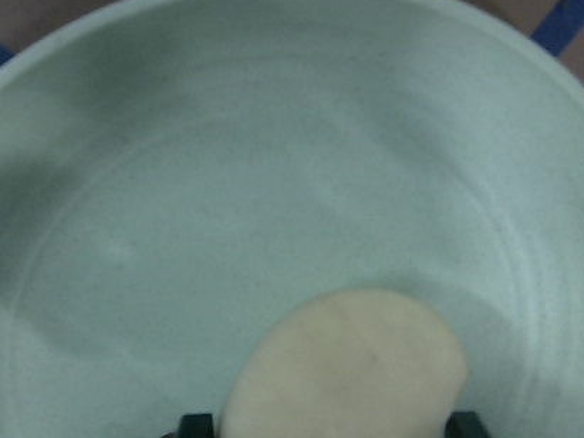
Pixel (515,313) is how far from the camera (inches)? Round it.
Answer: The depth is 7 in.
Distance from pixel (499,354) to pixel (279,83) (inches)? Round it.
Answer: Roughly 4 in.
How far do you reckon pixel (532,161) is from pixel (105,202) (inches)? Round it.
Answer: Around 4 in.
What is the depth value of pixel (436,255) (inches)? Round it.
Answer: I'd estimate 7 in.
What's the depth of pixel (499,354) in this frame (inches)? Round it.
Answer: It's about 7 in away.
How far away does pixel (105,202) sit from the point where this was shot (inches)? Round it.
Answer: Pixel (105,202) sits about 6 in away.
